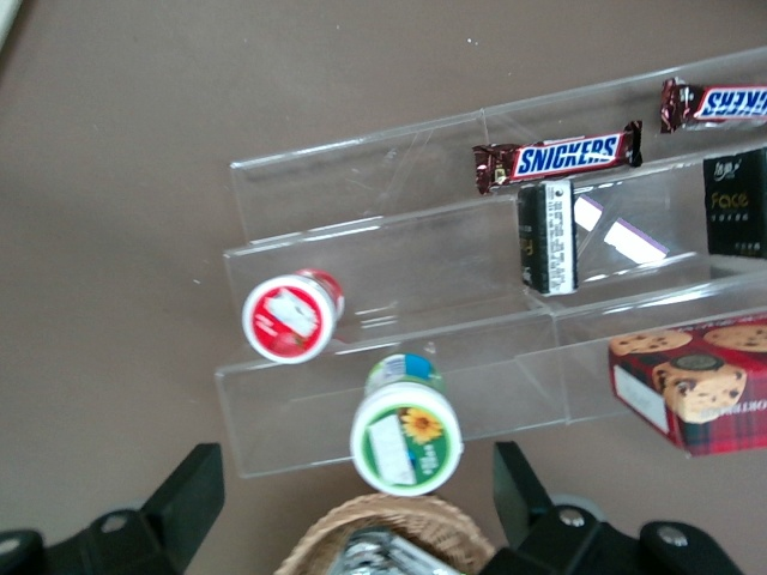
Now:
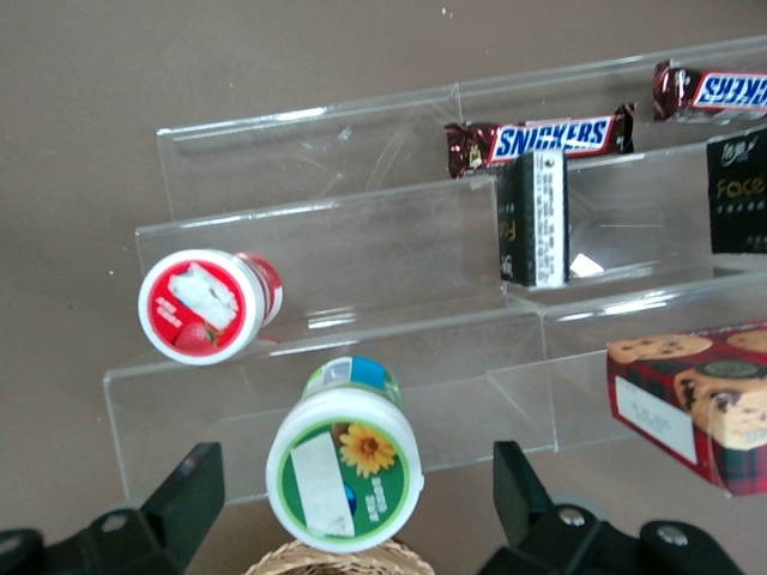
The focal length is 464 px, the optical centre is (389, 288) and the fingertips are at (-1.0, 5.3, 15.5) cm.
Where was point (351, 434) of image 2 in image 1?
[410, 415]
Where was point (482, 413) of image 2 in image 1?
[507, 396]
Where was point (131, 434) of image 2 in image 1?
[239, 415]
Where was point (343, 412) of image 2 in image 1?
[403, 400]
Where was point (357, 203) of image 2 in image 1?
[401, 223]
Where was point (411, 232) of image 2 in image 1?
[447, 246]
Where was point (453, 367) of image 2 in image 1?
[483, 358]
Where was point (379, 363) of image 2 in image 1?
[424, 357]
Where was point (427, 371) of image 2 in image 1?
[462, 363]
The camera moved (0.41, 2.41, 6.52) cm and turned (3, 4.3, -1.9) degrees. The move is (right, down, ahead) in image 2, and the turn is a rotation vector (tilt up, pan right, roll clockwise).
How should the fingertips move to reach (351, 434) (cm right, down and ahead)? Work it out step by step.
In image 1: (410, 415)
Lens distortion: small
With the camera's turn undone = (410, 415) rotated by (-3, -4.3, 1.9) degrees = (371, 442)
Disparity in x = 371 - 351 = 20 px
Pixels from centre = 371 - 389 = -18 px
Depth = (focal length × move right - pixels from centre × move ahead) / disparity = (464 × 0.41 - (-18) × 6.52) / 20 = (190.24 - (-117.36)) / 20 = 307.6 / 20 = 15.4 cm
Right of the camera = (x - centre x) × depth / focal length = (351 - 389) × 15.4 / 464 = -1.3 cm
Down from the camera = (y - centre y) × depth / focal length = (434 - 288) × 15.4 / 464 = 4.8 cm
Offset = (right, down, depth) - fingertips = (-1.3, 4.8, 15.4) - (-1.0, 5.3, 15.5) = (-0.3, -0.5, -0.1) cm
Between the fingers? yes
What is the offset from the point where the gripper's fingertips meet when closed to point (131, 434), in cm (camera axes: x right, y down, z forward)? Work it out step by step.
In image 1: (239, 415)
Lens distortion: small
With the camera's turn undone = (239, 415) rotated by (-3, -4.3, 1.9) degrees = (192, 440)
Disparity in x = 192 - 131 = 61 px
Pixels from centre = 192 - 389 = -197 px
Depth = (focal length × move right - pixels from centre × move ahead) / disparity = (464 × 0.41 - (-197) × 6.52) / 61 = (190.24 - (-1284.44)) / 61 = 1474.68 / 61 = 24.2 cm
Right of the camera ≈ -13.7 cm
Down from the camera ≈ 7.7 cm
Offset = (right, down, depth) - fingertips = (-13.7, 7.7, 24.2) - (-1.0, 5.3, 15.5) = (-12.7, 2.4, 8.7) cm
Between the fingers? no
